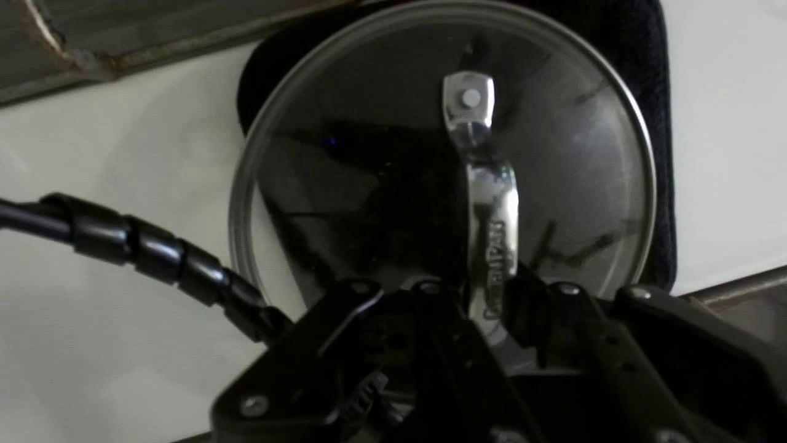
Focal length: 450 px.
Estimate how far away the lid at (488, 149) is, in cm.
18.0
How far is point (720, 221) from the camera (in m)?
0.226
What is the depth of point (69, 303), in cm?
20.4
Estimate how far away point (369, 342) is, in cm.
10.3
